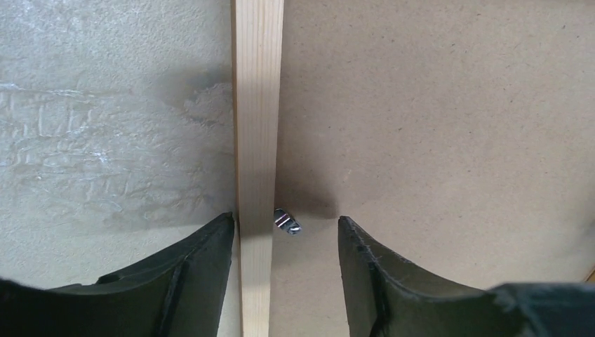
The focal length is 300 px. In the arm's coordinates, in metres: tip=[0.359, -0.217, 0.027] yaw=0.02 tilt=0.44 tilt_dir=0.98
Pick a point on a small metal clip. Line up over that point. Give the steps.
Small metal clip: at (285, 222)
Spot straight below the gripper: (284, 215)
Gap right in the image ≈ 0.001 m
Gap up in the image ≈ -0.005 m
Image right, in the arm's axes = (cos(yaw), sin(yaw)) = (cos(0.02), sin(0.02)) = (1.000, 0.020)
Image up, in the arm's axes = (-sin(yaw), cos(yaw)) = (-0.020, 1.000)
Move = gap right × image right + gap up × image up = 0.001 × (1.000, 0.020) + (-0.005) × (-0.020, 1.000) = (0.001, -0.005) m
Target = tip + move = (0.359, -0.217) + (0.001, -0.005) = (0.360, -0.222) m
Distance to move = √(0.001² + (-0.005)²) = 0.005 m
Lined up to begin with (within 0.02 m)? 0.005 < 0.02, so yes
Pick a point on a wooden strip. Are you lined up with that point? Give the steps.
Wooden strip: at (257, 14)
Spot straight below the gripper: (284, 215)
Gap right in the image ≈ -0.009 m
Gap up in the image ≈ 0.090 m
Image right, in the arm's axes = (cos(yaw), sin(yaw)) = (cos(0.02), sin(0.02)) = (1.000, 0.020)
Image up, in the arm's axes = (-sin(yaw), cos(yaw)) = (-0.020, 1.000)
Move = gap right × image right + gap up × image up = -0.009 × (1.000, 0.020) + 0.090 × (-0.020, 1.000) = (-0.011, 0.090) m
Target = tip + move = (0.359, -0.217) + (-0.011, 0.090) = (0.348, -0.127) m
Distance to move = √((-0.011)² + 0.090²) = 0.091 m
Lined up (within 0.02 m)? 0.091 ≥ 0.02, so no
